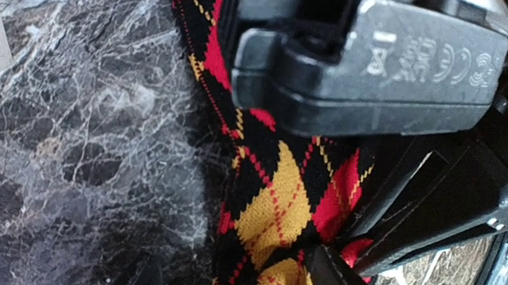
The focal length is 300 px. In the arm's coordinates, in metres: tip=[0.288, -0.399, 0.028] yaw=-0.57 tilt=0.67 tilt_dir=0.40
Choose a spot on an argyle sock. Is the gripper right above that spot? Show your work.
Argyle sock: at (293, 190)
Going straight down, the gripper lands at: (228, 259)
Offset right in the picture ≈ 0.025 m
Offset up in the picture ≈ 0.023 m
Picture right, in the arm's axes = (cos(yaw), sin(yaw)) = (cos(-0.57), sin(-0.57)) = (0.842, -0.540)
Picture up, in the arm's axes = (-sin(yaw), cos(yaw)) = (0.540, 0.842)
Move = offset right · picture right + offset up · picture up = 0.025 · (0.842, -0.540) + 0.023 · (0.540, 0.842) = (0.033, 0.006) m
Target = tip + move = (0.288, -0.399) + (0.033, 0.006) = (0.321, -0.393) m
Length of the move = √(0.033² + 0.006²) = 0.034 m
Lined up (within 0.02 m)? 0.034 ≥ 0.02, so no
